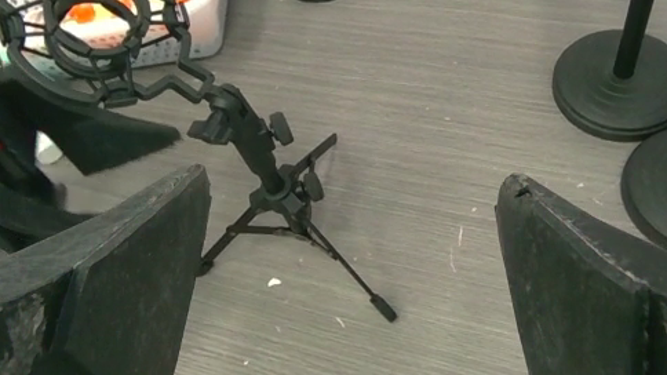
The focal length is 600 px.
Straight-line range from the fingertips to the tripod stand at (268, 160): 9.5 in.
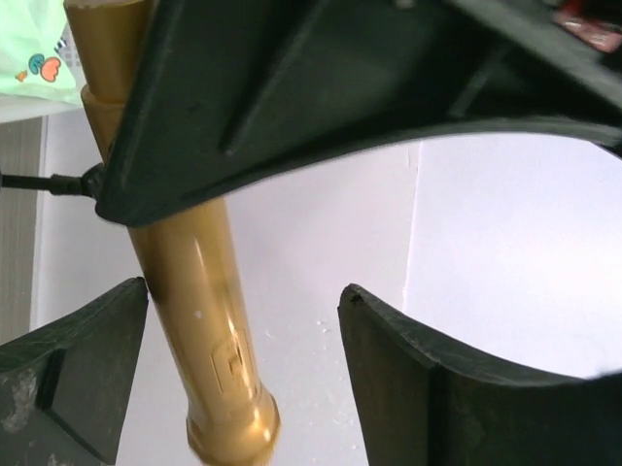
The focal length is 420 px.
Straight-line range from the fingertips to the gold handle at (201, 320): 0.7 in.
